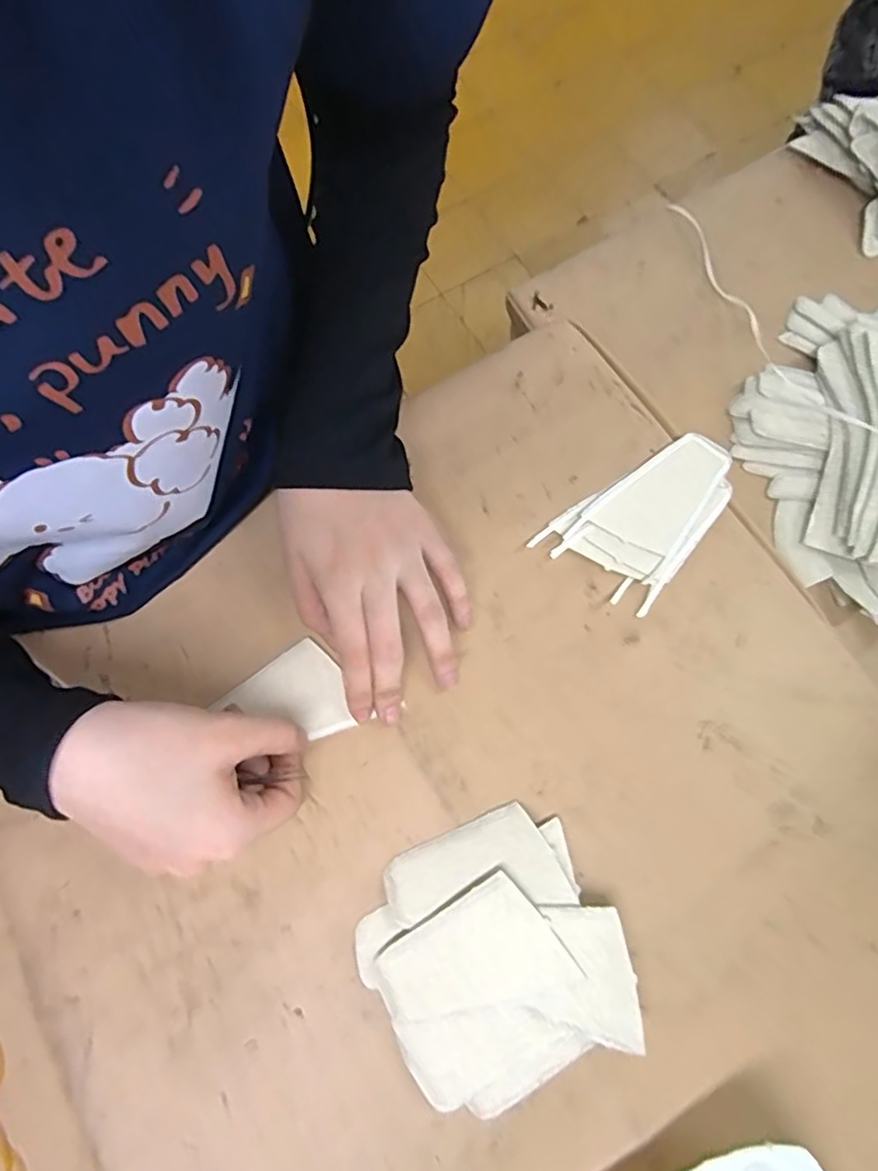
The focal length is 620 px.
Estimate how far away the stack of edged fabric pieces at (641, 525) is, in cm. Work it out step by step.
Endpoints: (723, 449), (610, 604)
True size ≈ 11.6 cm
Apparent size = √((723 − 610)² + (604 − 449)²) = 192 px
Distance from the camera = focal length × true size / apparent size = 620 × 11.6 / 192 = 37.5 cm
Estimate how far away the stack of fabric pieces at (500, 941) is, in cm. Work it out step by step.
Endpoints: (412, 846), (527, 1097)
True size ≈ 13.3 cm
Apparent size = √((527 − 412)² + (1097 − 846)²) = 276 px
Distance from the camera = focal length × true size / apparent size = 620 × 13.3 / 276 = 29.9 cm
